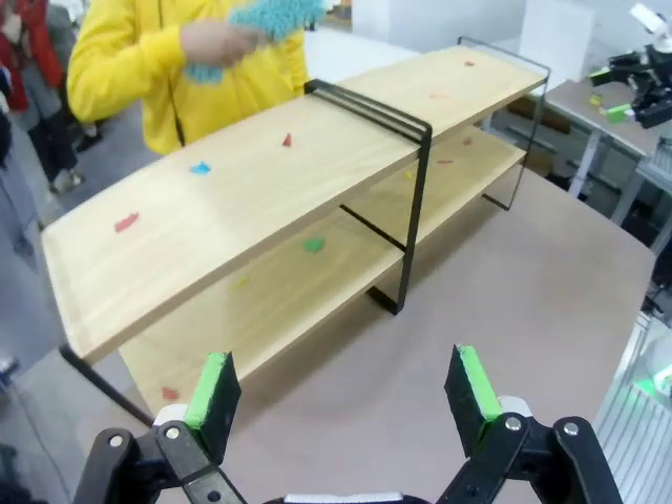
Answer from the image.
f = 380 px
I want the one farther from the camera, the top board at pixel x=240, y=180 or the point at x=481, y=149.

point at x=481, y=149

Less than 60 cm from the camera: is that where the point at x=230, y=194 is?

yes

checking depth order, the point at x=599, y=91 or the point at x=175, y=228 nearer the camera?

point at x=175, y=228

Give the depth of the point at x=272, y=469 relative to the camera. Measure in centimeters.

49.1

